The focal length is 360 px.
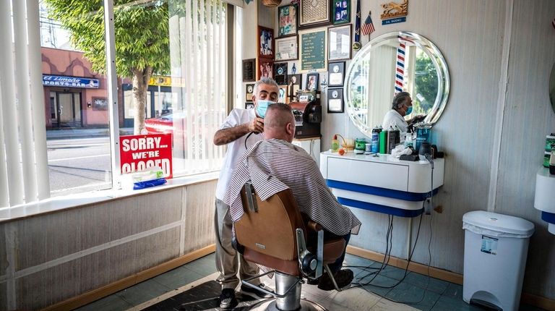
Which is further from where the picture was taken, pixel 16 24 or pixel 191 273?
pixel 191 273

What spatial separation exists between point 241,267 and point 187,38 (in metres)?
1.97

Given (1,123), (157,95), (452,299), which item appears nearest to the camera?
(1,123)

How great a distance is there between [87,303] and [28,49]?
1642mm

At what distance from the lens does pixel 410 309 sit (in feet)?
7.61

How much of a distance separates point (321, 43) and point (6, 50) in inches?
90.8

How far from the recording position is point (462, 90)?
258 centimetres

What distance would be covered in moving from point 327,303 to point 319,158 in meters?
1.31

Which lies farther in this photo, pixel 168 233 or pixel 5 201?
pixel 168 233

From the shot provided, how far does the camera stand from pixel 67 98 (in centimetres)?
245

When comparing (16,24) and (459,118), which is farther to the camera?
(459,118)

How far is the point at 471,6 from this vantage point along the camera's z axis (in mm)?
2494

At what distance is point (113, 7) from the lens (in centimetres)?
259

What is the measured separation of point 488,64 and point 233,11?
7.53 feet

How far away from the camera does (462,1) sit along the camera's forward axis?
2.53m

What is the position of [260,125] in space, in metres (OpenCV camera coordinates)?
(-0.10, -0.18, 2.12)

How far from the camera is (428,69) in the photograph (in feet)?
8.88

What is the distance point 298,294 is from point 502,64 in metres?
2.01

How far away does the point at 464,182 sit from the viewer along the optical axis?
2.62 meters

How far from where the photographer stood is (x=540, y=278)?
2.37 m

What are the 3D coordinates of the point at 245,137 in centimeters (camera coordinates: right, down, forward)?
(-21, -12, 235)

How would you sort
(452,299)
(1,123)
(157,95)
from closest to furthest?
(1,123) < (452,299) < (157,95)

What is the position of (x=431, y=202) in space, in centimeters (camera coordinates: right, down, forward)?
(110, 33, 256)
